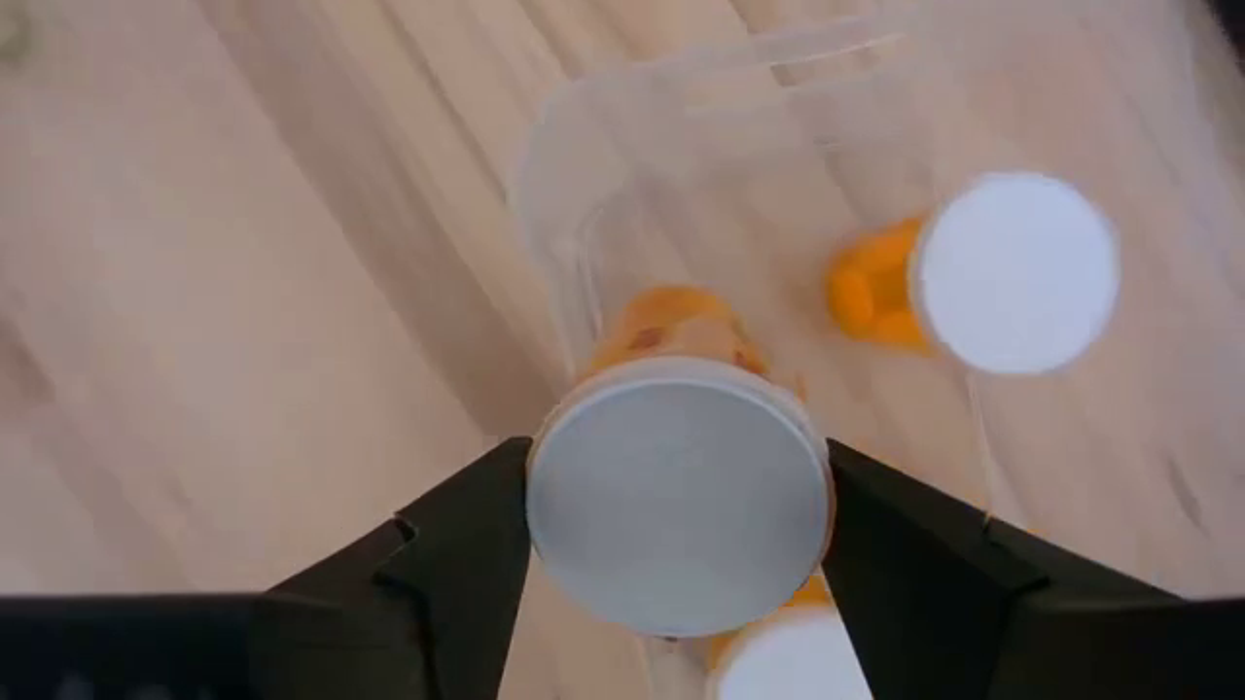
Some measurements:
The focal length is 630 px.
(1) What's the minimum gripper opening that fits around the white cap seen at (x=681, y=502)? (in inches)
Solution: 1.7
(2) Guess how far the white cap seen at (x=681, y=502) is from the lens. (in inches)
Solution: 3.5
